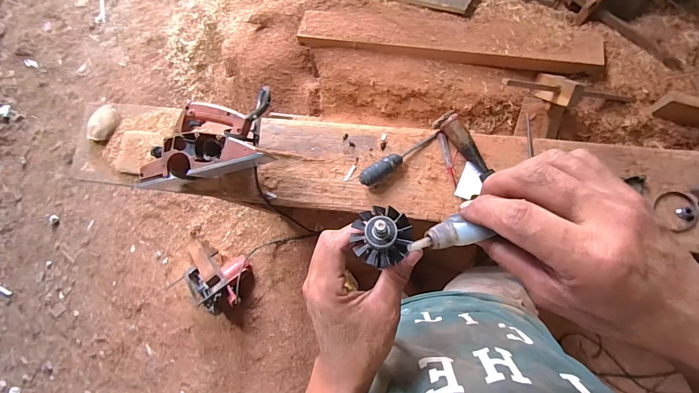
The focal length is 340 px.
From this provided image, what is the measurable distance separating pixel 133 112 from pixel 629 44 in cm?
124.3

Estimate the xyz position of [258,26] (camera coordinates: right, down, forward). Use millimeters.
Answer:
(-298, -560, 1125)

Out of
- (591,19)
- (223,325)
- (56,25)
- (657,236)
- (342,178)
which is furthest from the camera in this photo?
(56,25)

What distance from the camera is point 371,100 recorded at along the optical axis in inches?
36.65

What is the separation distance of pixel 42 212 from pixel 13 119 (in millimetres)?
460

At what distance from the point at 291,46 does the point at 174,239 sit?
0.985 metres

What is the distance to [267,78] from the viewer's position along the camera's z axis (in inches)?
43.18

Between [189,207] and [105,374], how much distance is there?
0.850 meters

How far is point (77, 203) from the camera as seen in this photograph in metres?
1.573

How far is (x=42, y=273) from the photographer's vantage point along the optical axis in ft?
5.278

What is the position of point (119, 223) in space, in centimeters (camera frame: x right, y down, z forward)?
(-105.0, 12.4, 156.3)

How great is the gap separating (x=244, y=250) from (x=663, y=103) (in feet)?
4.653

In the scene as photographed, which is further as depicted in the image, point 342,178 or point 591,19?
point 591,19

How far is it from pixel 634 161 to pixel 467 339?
1.905ft

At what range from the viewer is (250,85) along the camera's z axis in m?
1.172

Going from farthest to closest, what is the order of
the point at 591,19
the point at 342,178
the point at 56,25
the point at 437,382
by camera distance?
the point at 56,25, the point at 591,19, the point at 342,178, the point at 437,382

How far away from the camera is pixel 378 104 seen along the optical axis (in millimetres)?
931

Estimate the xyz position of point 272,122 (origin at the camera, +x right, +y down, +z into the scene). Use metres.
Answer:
(-0.184, -0.176, 0.812)

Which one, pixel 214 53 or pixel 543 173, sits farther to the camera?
pixel 214 53

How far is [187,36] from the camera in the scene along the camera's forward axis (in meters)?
1.515

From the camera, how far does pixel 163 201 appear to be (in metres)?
1.533

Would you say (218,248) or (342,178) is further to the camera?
(218,248)

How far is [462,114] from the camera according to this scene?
35.88 inches
